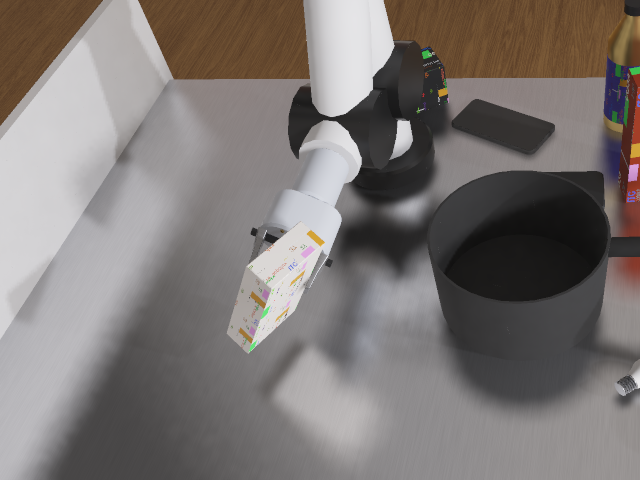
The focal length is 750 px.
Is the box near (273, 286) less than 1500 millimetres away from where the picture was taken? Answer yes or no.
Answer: yes
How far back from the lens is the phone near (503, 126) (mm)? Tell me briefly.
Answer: Looks like 1116 millimetres.
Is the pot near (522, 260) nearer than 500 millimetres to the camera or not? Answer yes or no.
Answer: no
